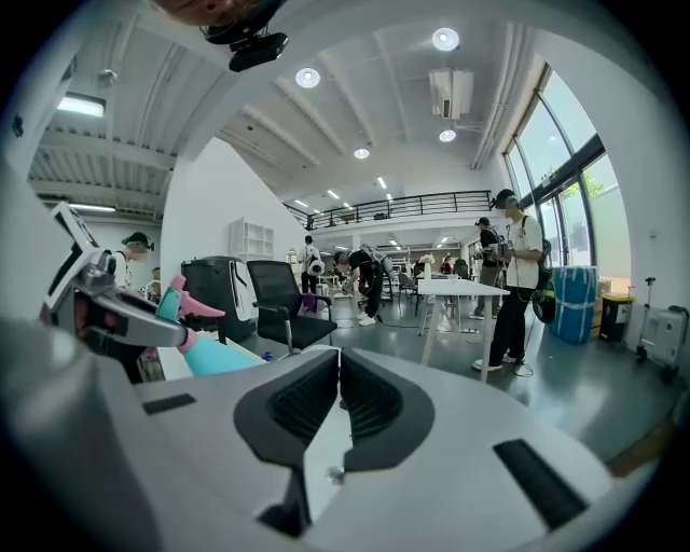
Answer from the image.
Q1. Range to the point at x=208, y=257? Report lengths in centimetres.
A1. 157.3 centimetres

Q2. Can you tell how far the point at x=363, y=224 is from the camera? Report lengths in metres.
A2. 6.082 metres

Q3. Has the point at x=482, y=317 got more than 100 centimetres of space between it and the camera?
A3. yes

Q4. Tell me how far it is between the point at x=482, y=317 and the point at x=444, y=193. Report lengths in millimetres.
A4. 4537 millimetres

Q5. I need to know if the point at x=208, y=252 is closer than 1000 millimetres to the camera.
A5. no

